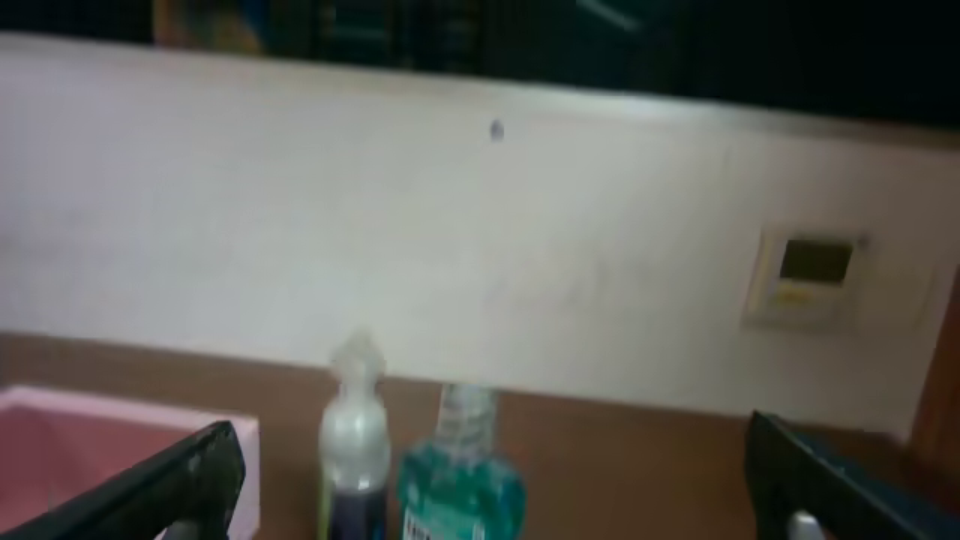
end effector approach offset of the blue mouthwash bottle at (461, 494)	110 millimetres.
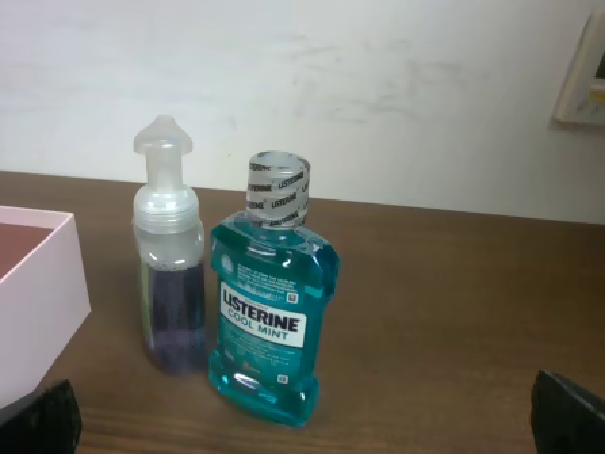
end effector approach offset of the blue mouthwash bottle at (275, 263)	132 millimetres.
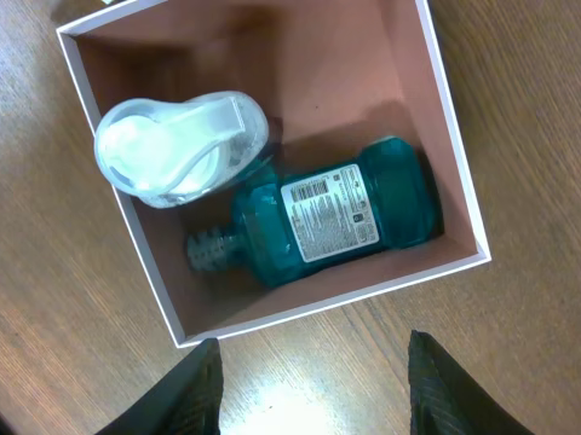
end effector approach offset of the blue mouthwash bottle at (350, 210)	176 millimetres.
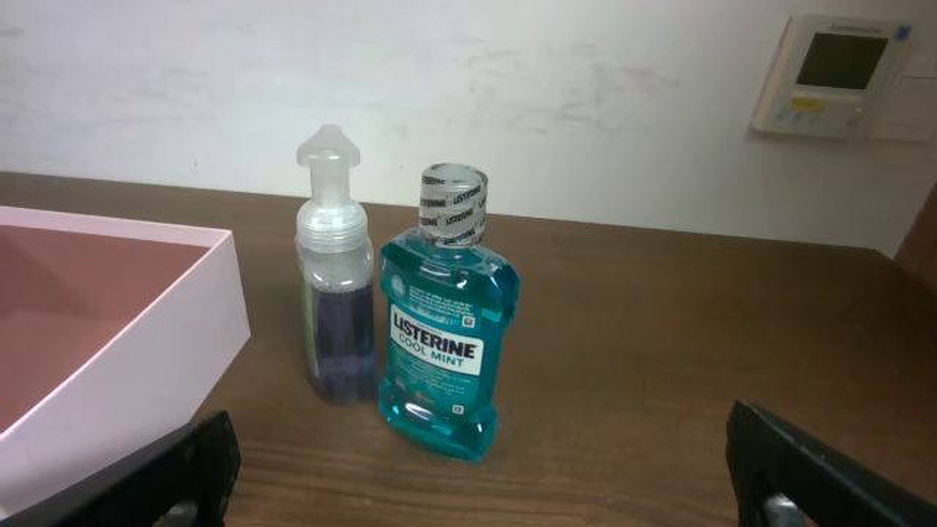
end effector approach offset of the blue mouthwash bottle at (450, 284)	132 millimetres.
